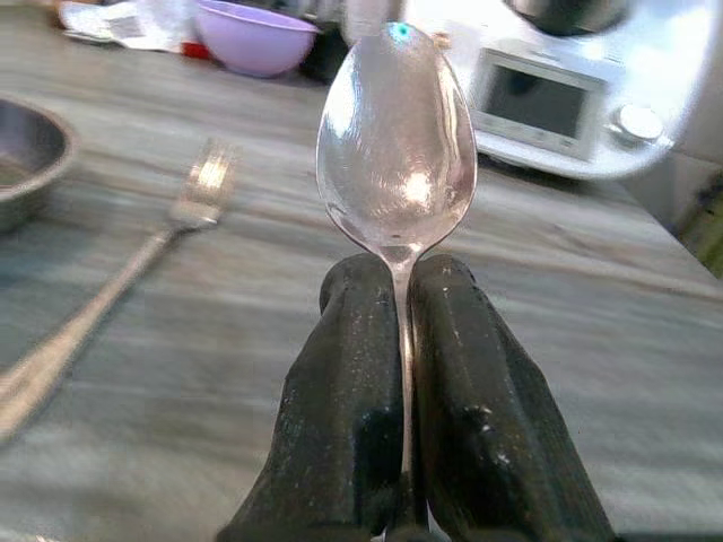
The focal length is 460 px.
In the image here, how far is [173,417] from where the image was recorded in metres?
0.139

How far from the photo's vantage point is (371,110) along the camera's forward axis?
121 mm

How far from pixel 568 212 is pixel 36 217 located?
14.54 inches

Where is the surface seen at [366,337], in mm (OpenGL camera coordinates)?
(1, -11, -67)

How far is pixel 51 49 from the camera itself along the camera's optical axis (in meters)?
0.455

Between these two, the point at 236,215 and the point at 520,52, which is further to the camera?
the point at 520,52

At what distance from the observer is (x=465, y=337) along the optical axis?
2.66 inches

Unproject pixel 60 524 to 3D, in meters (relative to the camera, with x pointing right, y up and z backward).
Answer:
(-0.072, -0.062, -0.108)

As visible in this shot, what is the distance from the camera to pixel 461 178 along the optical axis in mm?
119

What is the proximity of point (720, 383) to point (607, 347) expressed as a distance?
0.178 ft

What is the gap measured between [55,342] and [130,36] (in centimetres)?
51.0

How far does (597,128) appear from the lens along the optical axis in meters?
0.419

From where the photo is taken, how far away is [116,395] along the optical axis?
0.140 m

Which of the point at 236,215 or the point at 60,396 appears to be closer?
the point at 60,396

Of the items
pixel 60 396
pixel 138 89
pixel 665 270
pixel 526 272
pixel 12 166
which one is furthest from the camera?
pixel 138 89

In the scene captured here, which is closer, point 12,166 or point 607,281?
point 12,166

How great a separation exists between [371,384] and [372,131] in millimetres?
78

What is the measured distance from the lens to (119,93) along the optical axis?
387 millimetres

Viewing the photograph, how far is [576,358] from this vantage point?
0.210m

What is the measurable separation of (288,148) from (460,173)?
0.860ft

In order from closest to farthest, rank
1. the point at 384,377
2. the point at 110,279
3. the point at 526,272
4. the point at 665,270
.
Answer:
1. the point at 384,377
2. the point at 110,279
3. the point at 526,272
4. the point at 665,270

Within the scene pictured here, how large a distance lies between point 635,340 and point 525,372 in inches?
8.19

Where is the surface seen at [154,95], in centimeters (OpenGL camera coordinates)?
(-18.4, 14.8, -40.2)
